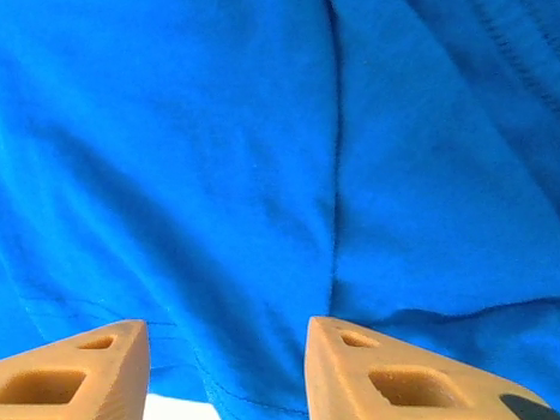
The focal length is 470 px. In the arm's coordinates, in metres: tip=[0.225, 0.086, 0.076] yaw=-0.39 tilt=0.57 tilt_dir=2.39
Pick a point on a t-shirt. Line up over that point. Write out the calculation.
T-shirt: at (240, 125)
Spot straight below the gripper: (323, 243)
Offset right in the picture ≈ -0.029 m
Offset up in the picture ≈ 0.033 m
Picture right, in the arm's axes = (cos(yaw), sin(yaw)) = (cos(-0.39), sin(-0.39)) = (0.925, -0.380)
Picture up, in the arm's axes = (-sin(yaw), cos(yaw)) = (0.380, 0.925)
Move = offset right × picture right + offset up × picture up = -0.029 × (0.925, -0.380) + 0.033 × (0.380, 0.925) = (-0.014, 0.042) m
New position = tip + move = (0.225, 0.086) + (-0.014, 0.042) = (0.211, 0.128) m
Length of the move = √((-0.014)² + 0.042²) = 0.044 m
Lined up to begin with (within 0.02 m)? 0.044 ≥ 0.02, so no
